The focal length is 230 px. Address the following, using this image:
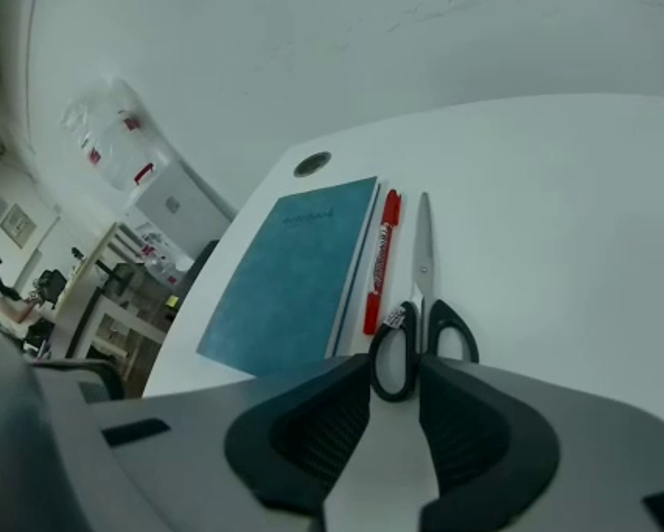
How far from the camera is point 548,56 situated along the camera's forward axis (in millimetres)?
243

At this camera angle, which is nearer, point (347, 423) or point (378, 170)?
point (347, 423)

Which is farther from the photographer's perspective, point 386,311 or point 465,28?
point 465,28

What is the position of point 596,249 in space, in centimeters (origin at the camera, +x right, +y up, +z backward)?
(18.1, 0.6, -9.9)

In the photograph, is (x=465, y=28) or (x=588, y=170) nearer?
(x=588, y=170)

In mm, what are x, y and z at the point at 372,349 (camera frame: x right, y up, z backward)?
(25, -54, -149)

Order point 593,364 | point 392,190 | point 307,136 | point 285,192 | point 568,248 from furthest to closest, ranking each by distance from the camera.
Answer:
point 307,136, point 285,192, point 392,190, point 568,248, point 593,364

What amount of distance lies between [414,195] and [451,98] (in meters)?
0.428

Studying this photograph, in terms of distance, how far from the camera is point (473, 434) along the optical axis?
0.064 meters

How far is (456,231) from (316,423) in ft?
0.542

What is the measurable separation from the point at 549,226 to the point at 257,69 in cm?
76.0

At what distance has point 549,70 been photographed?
26.3 cm

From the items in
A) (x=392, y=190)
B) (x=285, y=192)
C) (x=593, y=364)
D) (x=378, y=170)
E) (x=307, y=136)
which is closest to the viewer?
(x=593, y=364)

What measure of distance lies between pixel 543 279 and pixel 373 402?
0.135 meters

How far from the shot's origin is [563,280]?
10.6cm

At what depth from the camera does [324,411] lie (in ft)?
0.242

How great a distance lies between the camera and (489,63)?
32.1 cm

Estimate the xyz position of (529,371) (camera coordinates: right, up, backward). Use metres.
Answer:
(0.103, -0.062, -0.096)

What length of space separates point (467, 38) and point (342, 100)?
34.0 cm

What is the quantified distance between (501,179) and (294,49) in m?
0.603

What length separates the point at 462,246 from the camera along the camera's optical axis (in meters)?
0.160

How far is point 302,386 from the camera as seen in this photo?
0.253ft

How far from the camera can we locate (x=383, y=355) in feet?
0.481
